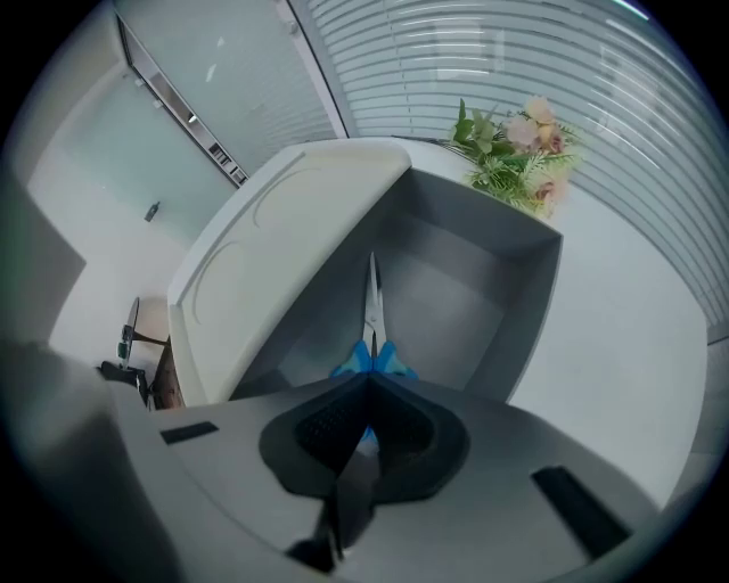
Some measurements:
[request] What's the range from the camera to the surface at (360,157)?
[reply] 12.9 centimetres
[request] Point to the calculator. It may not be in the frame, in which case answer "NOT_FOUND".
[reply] NOT_FOUND
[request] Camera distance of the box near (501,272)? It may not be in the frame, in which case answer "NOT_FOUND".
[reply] 12.7 centimetres
